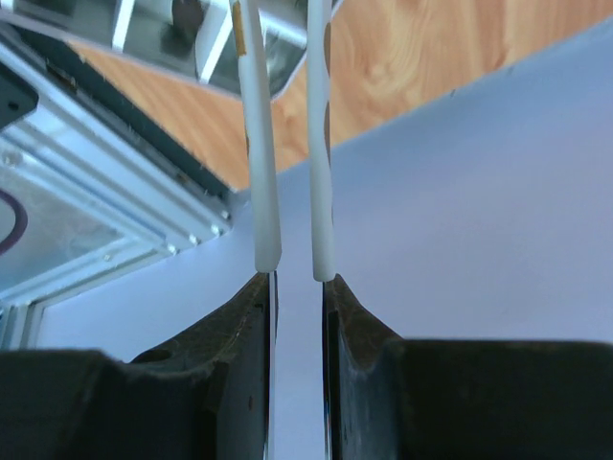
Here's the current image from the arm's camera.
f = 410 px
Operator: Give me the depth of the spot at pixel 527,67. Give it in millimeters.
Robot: 353mm.
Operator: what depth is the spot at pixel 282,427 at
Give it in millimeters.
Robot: 336mm.
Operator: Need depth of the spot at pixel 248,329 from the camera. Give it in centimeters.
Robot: 9.8cm.
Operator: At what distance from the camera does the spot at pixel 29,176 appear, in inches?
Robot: 13.3in.
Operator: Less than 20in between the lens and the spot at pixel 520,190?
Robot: Yes.
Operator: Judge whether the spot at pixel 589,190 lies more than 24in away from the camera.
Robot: No.
